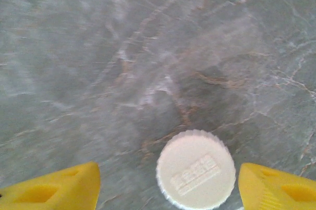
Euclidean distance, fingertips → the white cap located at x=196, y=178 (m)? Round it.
0.02 m away.
